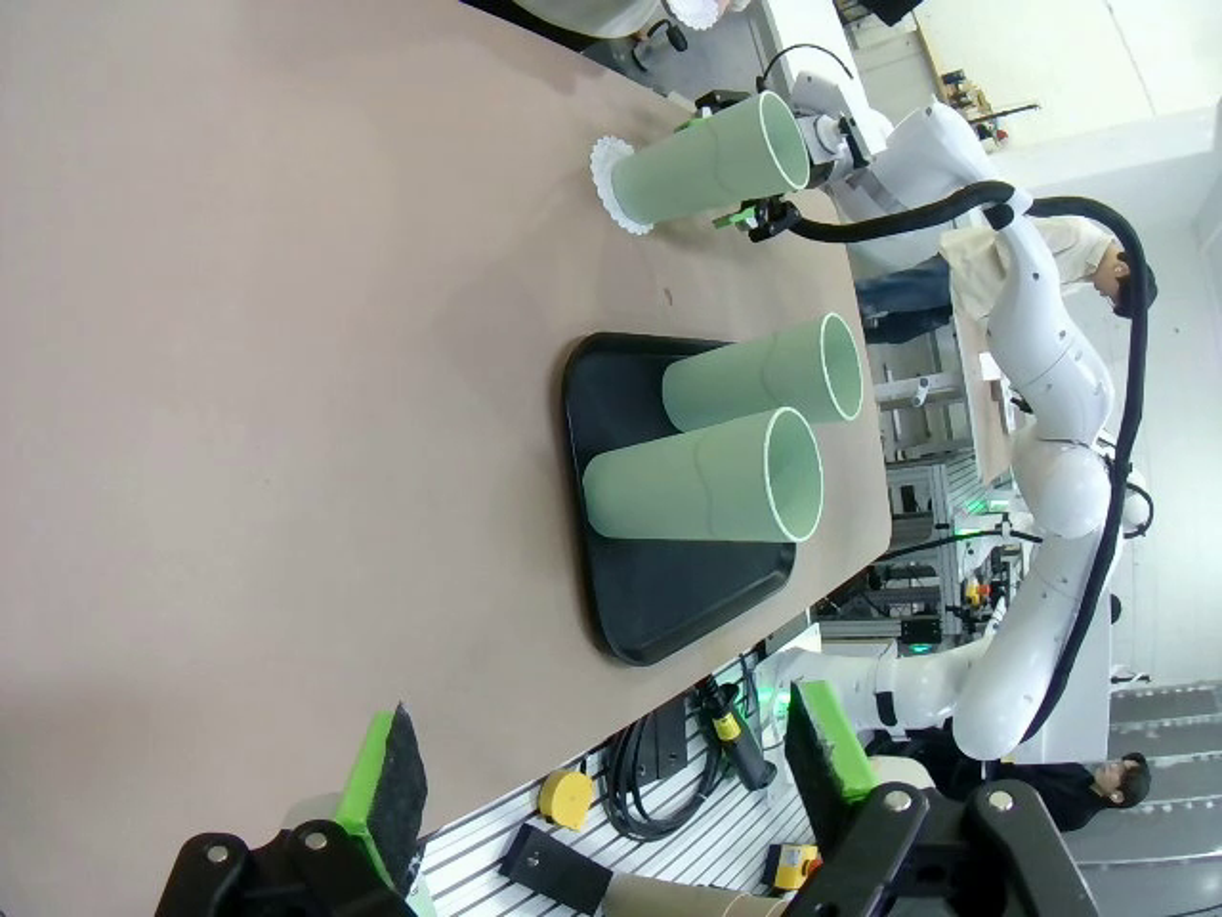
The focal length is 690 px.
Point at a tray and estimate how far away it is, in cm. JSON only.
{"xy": [659, 593], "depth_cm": 56.9}
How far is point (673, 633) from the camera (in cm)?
57.5
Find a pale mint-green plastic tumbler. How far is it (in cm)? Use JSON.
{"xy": [739, 478], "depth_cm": 40.9}
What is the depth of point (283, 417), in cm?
34.0
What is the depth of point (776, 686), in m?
0.98
